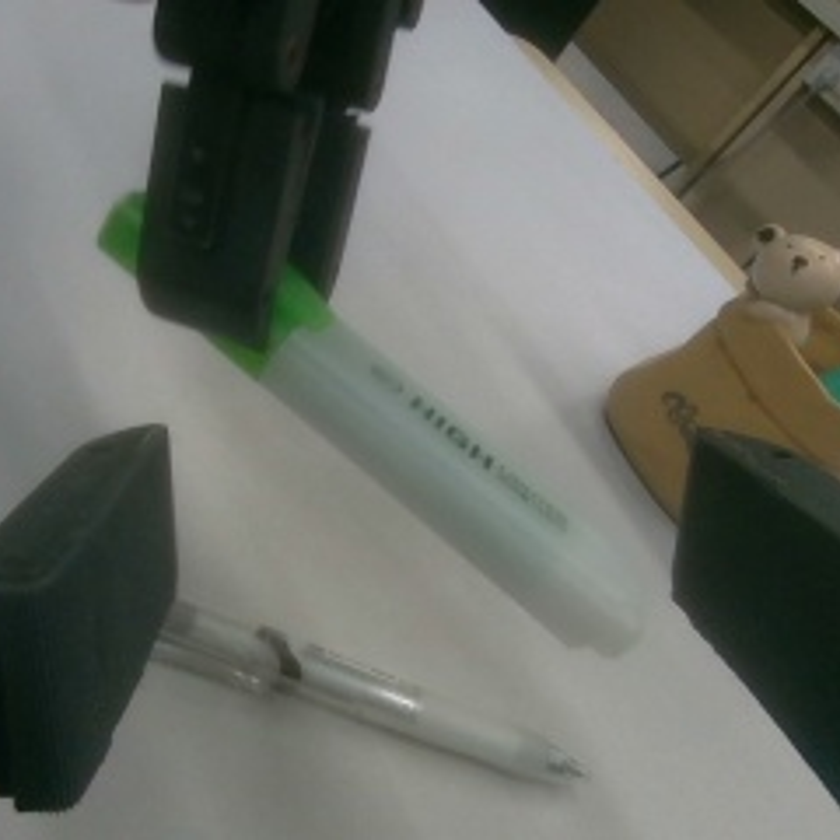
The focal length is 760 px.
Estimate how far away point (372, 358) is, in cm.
14.0
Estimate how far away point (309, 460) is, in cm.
23.1
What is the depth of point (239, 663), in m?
0.175
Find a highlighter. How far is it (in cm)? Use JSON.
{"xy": [404, 439], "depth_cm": 13.5}
